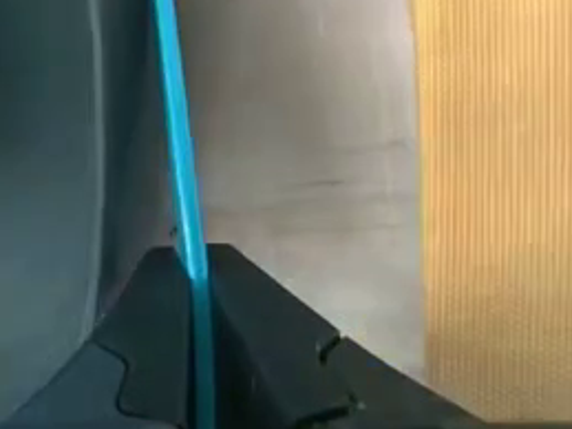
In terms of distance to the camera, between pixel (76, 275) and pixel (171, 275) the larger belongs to pixel (76, 275).
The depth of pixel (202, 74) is 5 inches.
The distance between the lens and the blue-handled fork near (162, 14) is 4 inches.
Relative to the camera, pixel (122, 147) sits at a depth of 4 inches.
